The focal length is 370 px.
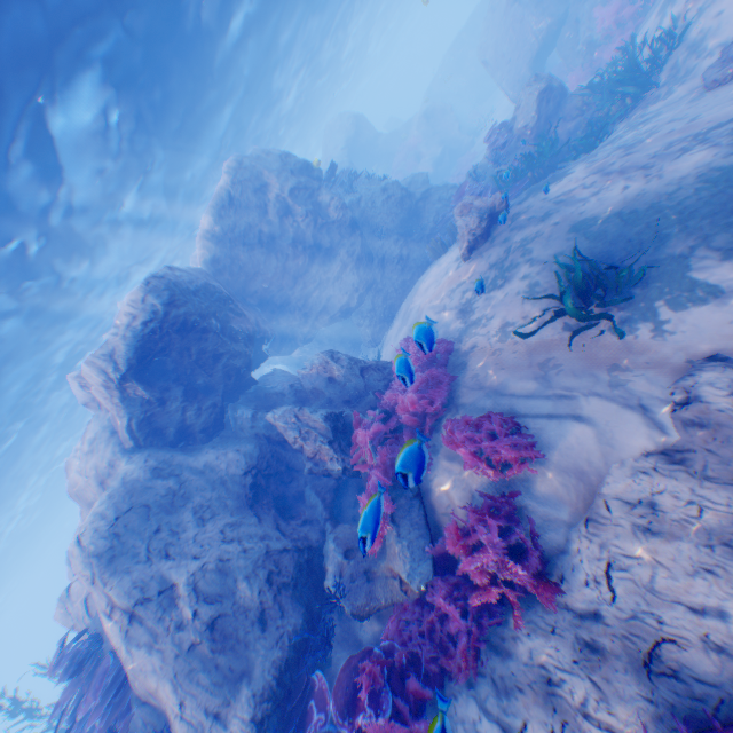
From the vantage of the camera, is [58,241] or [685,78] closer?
[685,78]

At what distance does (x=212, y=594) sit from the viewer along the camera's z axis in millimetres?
6375

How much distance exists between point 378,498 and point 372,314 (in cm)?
1255

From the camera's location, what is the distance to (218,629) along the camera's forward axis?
6.14m

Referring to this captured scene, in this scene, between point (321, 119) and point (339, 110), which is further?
point (339, 110)

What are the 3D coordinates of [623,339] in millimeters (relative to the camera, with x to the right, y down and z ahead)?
(3798, -398, 5414)

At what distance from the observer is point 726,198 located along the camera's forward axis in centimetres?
561

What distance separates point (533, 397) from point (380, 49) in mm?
60341

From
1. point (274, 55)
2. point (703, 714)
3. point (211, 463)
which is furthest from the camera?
point (274, 55)

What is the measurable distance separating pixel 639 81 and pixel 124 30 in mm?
14289

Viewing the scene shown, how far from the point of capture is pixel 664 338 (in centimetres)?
512

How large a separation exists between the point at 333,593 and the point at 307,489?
3108 mm

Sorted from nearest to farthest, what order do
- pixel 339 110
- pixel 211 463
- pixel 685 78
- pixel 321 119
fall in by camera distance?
pixel 211 463
pixel 685 78
pixel 321 119
pixel 339 110

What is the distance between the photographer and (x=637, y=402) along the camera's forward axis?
4875mm

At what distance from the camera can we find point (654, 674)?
3701 mm

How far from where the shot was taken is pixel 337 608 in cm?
653

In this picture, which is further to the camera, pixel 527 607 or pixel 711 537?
pixel 527 607

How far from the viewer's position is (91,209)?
1323cm

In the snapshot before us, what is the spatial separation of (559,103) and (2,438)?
2871 cm

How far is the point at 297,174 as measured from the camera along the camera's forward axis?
15047 millimetres

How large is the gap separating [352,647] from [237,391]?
7.44 metres

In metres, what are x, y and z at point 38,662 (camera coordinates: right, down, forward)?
(-11.52, 10.39, 12.87)

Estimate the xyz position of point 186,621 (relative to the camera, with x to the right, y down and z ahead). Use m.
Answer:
(-3.04, 4.30, 6.18)
